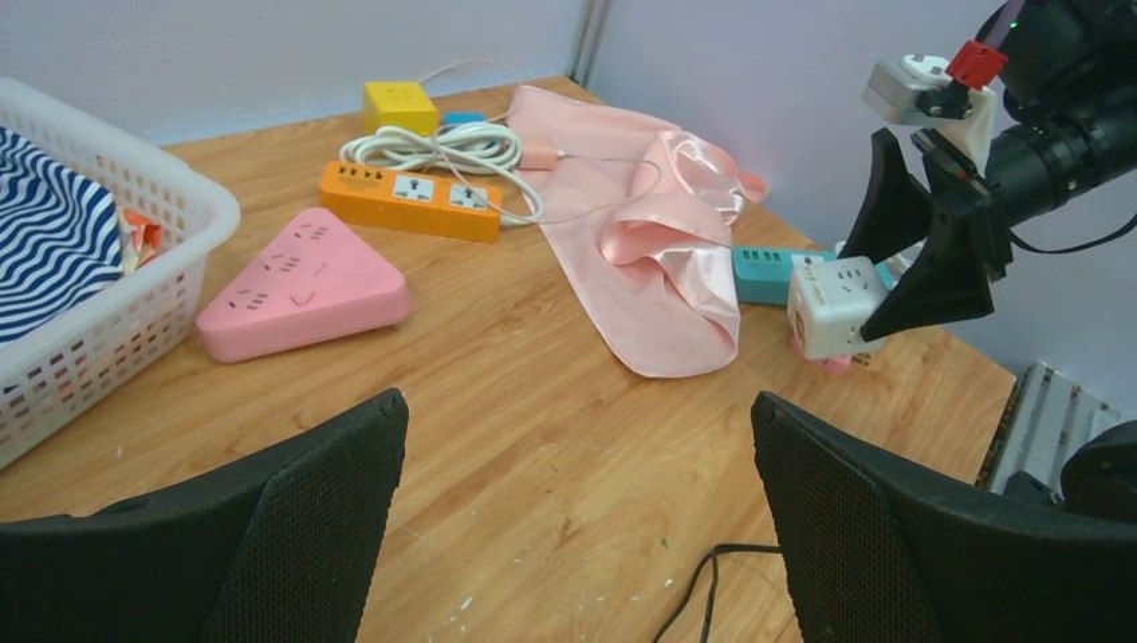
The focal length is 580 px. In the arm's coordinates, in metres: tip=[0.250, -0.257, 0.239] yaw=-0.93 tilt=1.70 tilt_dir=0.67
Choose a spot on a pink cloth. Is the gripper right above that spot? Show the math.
Pink cloth: at (641, 251)
Spot straight below the gripper: below the picture
Error right in the picture ≈ 0.103 m
Error up in the picture ≈ 0.369 m
Picture right, in the arm's axes = (cos(yaw), sin(yaw)) = (cos(-0.93), sin(-0.93)) = (0.598, -0.802)
Picture up, in the arm's axes = (-sin(yaw), cos(yaw)) = (0.802, 0.598)
Move = error right × picture right + error up × picture up = 0.103 × (0.598, -0.802) + 0.369 × (0.802, 0.598) = (0.358, 0.138) m
New position = tip + move = (0.250, -0.257) + (0.358, 0.138) = (0.608, -0.119) m
Length of the move = √(0.358² + 0.138²) = 0.384 m
Lined up (within 0.02 m)? 0.384 ≥ 0.02, so no
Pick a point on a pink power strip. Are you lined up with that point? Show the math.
Pink power strip: at (318, 291)
Spot straight below the gripper: below the picture
Error right in the picture ≈ -0.147 m
Error up in the picture ≈ 0.213 m
Picture right, in the arm's axes = (cos(yaw), sin(yaw)) = (cos(-0.93), sin(-0.93)) = (0.598, -0.802)
Picture up, in the arm's axes = (-sin(yaw), cos(yaw)) = (0.802, 0.598)
Move = error right × picture right + error up × picture up = -0.147 × (0.598, -0.802) + 0.213 × (0.802, 0.598) = (0.083, 0.245) m
New position = tip + move = (0.250, -0.257) + (0.083, 0.245) = (0.333, -0.012) m
Length of the move = √(0.083² + 0.245²) = 0.259 m
Lined up (within 0.02 m)? 0.259 ≥ 0.02, so no
